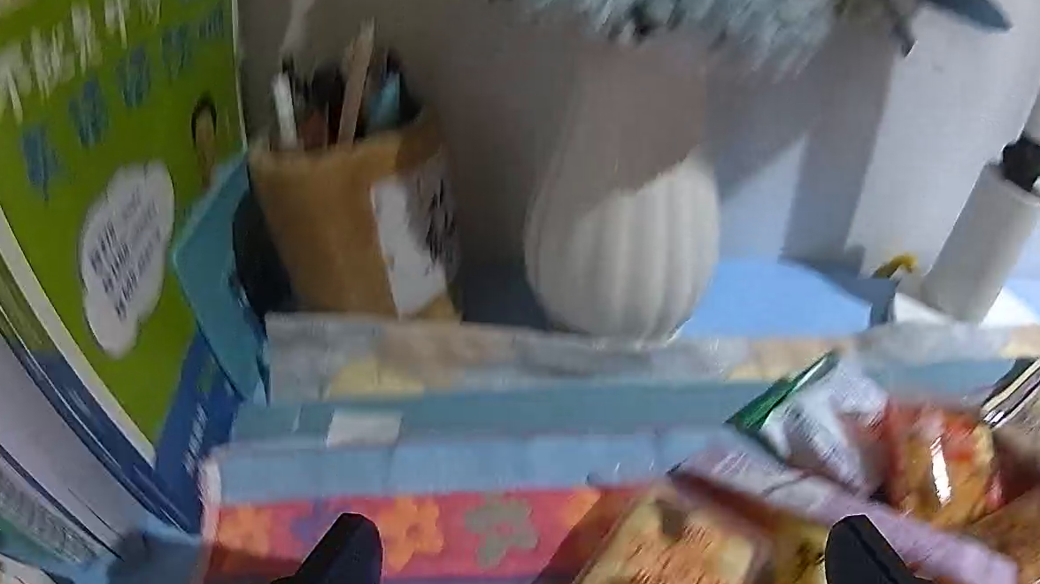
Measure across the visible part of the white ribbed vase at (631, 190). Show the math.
Actual size ~ 7.7 cm
Edges: (536, 190), (716, 190)
Size in the image = 716 - 536 = 180 px
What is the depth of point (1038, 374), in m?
0.219
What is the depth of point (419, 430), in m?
0.224
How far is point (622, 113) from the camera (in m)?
0.189
